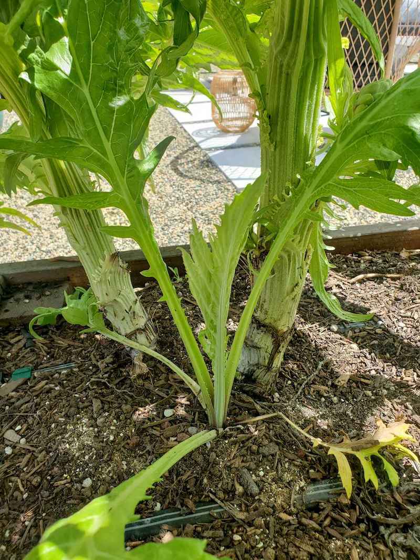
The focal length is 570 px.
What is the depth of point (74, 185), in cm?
60.8
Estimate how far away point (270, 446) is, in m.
0.63
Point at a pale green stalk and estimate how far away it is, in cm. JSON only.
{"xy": [149, 246], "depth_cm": 57.6}
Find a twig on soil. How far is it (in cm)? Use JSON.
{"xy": [372, 276], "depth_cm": 91.9}
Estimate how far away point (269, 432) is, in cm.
64.5
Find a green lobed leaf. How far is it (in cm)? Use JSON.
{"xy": [219, 278], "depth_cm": 57.6}
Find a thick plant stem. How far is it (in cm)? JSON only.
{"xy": [276, 312], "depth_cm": 65.1}
